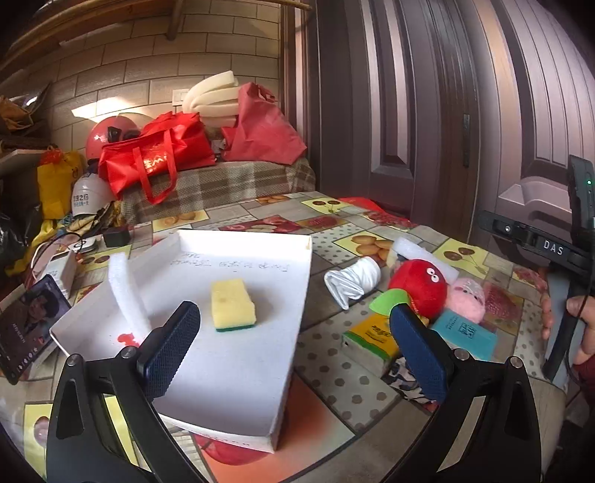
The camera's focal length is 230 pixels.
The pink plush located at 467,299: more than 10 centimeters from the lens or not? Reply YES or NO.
YES
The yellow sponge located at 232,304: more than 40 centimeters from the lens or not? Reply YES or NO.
NO
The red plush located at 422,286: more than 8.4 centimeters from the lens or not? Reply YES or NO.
YES
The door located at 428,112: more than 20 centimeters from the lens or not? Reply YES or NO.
YES
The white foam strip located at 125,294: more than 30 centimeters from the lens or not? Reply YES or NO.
NO
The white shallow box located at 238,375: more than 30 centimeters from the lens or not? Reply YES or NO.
NO
